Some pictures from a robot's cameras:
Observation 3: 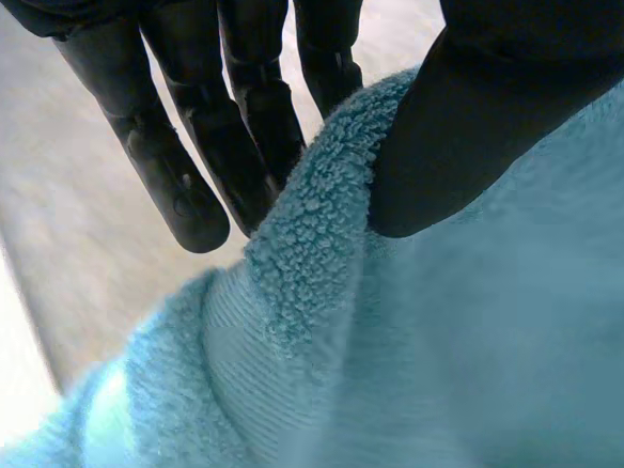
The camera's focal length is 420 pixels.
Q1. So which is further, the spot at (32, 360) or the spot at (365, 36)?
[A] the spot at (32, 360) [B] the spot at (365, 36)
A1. [B]

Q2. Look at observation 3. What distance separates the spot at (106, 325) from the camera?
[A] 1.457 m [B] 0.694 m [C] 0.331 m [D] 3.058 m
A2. [B]

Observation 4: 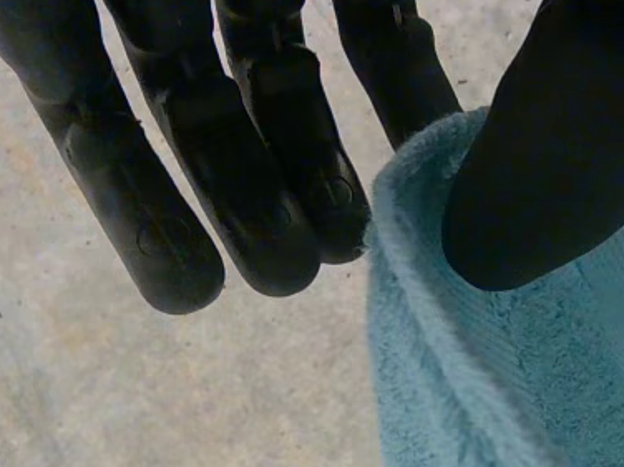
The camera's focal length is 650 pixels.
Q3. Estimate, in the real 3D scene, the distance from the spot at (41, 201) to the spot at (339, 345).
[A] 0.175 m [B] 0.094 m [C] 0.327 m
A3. [C]

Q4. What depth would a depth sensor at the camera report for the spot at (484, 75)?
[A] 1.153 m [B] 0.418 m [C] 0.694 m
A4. [C]

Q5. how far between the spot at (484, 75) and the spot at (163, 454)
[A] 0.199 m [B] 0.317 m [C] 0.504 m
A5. [C]

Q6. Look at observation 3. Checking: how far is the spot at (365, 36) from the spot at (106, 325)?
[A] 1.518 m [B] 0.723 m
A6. [B]

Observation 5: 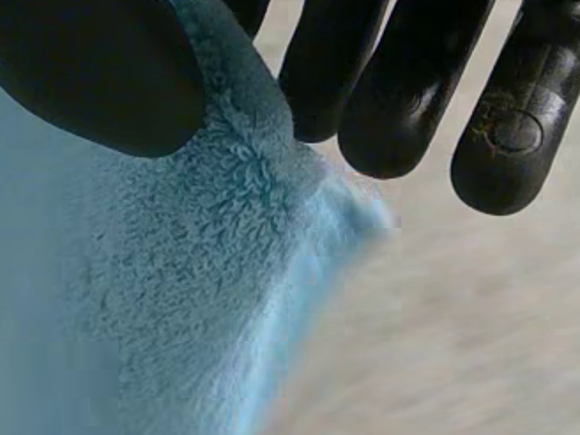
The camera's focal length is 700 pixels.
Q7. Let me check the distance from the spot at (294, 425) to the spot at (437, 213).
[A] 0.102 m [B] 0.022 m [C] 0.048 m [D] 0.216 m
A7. [D]

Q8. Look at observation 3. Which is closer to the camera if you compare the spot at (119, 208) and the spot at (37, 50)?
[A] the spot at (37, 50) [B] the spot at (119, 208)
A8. [B]

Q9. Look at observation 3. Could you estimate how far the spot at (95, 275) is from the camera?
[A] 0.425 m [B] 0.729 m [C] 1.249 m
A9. [B]

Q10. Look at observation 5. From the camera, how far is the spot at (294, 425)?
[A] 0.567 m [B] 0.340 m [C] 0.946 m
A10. [A]

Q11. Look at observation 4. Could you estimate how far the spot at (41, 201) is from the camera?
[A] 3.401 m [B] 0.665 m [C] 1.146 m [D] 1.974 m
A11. [B]

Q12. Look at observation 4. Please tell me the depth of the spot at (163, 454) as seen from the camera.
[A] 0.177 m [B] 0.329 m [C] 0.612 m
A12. [C]

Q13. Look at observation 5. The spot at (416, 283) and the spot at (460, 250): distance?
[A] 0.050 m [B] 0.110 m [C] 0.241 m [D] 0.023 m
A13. [A]

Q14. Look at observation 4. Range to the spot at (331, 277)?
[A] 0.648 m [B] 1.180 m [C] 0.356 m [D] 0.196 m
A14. [A]

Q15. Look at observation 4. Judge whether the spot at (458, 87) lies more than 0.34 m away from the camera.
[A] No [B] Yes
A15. [B]

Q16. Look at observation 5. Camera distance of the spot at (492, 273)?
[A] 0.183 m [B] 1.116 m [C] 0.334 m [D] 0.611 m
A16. [D]

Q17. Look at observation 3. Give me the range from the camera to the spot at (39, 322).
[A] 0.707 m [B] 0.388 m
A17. [A]

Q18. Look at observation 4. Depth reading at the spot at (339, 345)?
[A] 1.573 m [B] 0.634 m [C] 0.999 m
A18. [B]

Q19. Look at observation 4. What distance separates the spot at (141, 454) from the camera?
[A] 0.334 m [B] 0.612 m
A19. [B]

